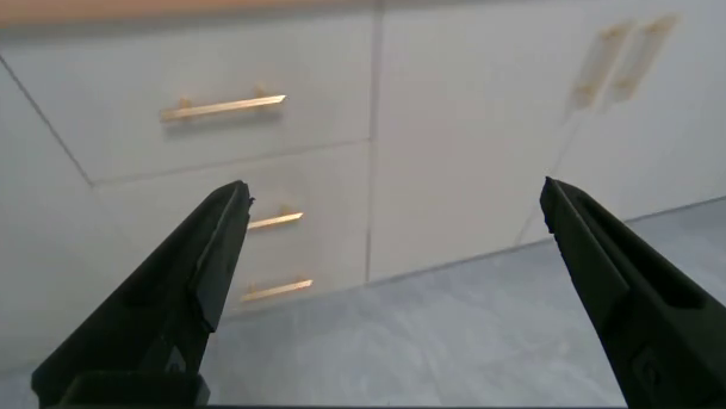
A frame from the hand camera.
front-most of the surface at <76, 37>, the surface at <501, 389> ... the surface at <76, 37>
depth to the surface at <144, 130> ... 47.8 centimetres
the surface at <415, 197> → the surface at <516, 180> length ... 22.4 centimetres
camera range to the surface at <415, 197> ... 73.3 centimetres
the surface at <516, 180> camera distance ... 78.8 centimetres
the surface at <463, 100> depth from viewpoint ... 58.6 centimetres
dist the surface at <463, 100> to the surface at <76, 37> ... 47.8 centimetres
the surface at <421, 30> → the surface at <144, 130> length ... 36.5 centimetres
